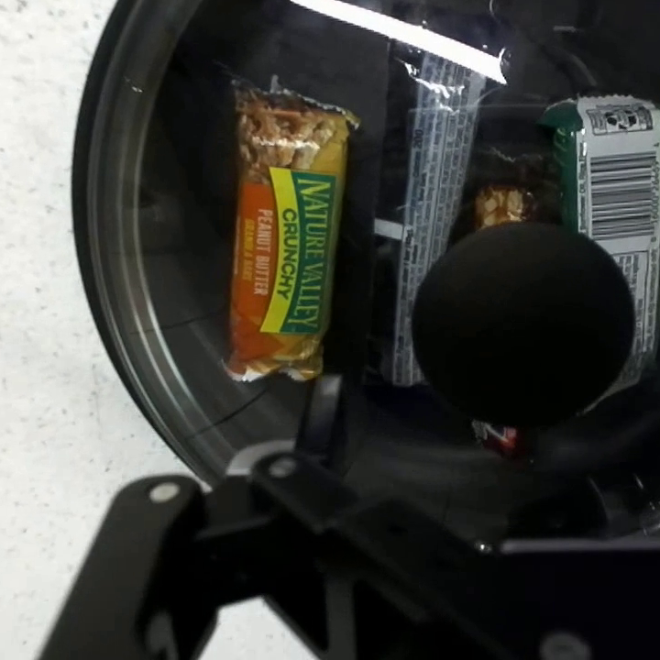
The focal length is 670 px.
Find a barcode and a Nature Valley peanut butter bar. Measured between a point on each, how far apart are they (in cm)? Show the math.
Barcode: at (623, 175), depth ≈ 25.5 cm
Nature Valley peanut butter bar: at (293, 131), depth ≈ 24.7 cm
Difference in the image plane ≈ 12.5 cm
Depth difference = 25.5 - 24.7 = 0.8 cm
Straight-line distance = √(difference in the image plane² + depth difference²) = √(12.5² + 0.8²) = 12.5 cm
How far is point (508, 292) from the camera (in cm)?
17.3
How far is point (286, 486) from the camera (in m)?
0.108
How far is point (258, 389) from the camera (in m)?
0.295
